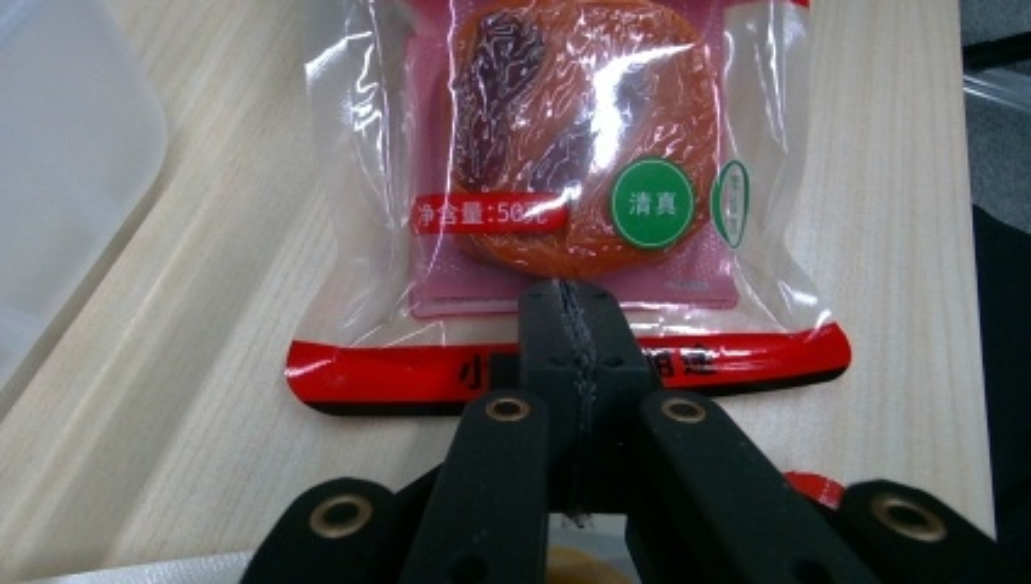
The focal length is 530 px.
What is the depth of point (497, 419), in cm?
6.6
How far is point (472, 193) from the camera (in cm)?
9.0
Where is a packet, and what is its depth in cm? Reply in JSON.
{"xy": [560, 139], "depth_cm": 8.7}
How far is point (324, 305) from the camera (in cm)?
11.2
